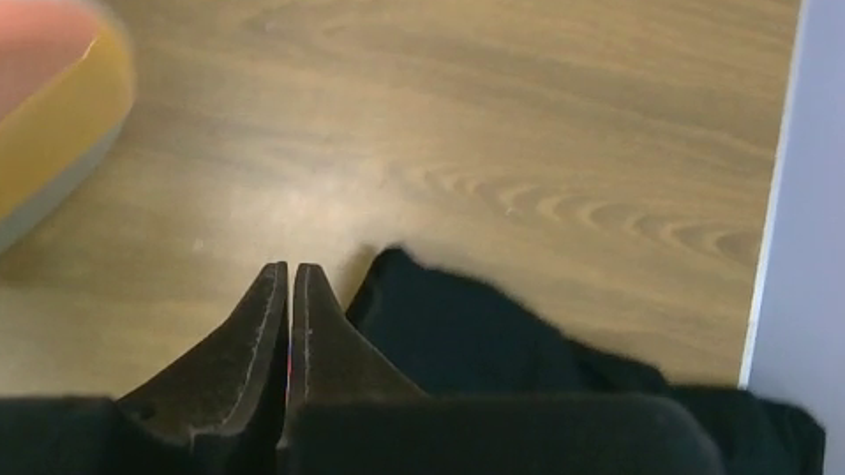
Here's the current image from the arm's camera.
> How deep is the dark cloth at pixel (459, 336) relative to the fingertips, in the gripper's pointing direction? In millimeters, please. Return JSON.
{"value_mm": 72}
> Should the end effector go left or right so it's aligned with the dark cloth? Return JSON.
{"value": "right"}
